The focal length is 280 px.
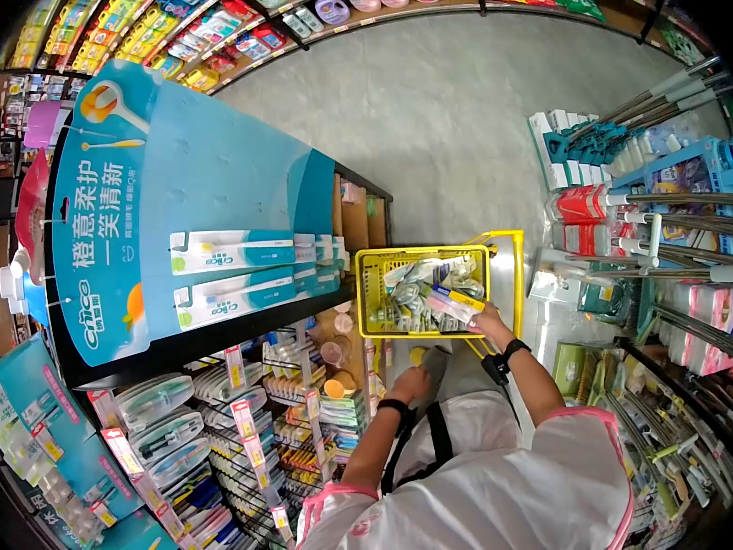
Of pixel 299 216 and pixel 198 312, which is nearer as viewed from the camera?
pixel 198 312

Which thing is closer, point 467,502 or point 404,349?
point 467,502

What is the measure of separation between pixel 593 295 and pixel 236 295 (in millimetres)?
1571

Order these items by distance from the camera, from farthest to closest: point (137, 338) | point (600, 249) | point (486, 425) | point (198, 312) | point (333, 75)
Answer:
1. point (333, 75)
2. point (600, 249)
3. point (486, 425)
4. point (198, 312)
5. point (137, 338)

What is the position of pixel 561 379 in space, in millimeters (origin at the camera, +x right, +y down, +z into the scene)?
(1012, 517, 1133)

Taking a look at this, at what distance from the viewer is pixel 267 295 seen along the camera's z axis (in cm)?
47.0

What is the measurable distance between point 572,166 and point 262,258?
137.1cm

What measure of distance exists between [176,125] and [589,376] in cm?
167.3

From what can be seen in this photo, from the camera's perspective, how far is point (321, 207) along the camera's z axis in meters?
0.730

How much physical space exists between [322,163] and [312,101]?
3.757ft

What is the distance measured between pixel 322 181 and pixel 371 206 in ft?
1.783

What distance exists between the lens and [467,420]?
0.453m

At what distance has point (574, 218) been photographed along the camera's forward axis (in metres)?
0.901

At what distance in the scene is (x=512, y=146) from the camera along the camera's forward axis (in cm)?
116.9

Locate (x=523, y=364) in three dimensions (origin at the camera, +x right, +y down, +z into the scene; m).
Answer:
(0.292, 0.161, 0.449)

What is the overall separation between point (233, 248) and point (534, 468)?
49.2 centimetres

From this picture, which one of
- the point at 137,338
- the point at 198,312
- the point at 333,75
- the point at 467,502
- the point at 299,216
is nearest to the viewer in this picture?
the point at 467,502

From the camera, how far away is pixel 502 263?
1286mm

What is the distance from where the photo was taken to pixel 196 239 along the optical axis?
359 mm

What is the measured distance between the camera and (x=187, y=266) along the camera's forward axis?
13.67 inches

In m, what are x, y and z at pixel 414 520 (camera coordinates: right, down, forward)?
(0.050, 0.238, 0.197)

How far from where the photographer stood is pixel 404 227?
1425 mm

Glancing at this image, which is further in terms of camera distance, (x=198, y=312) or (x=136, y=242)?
(x=198, y=312)
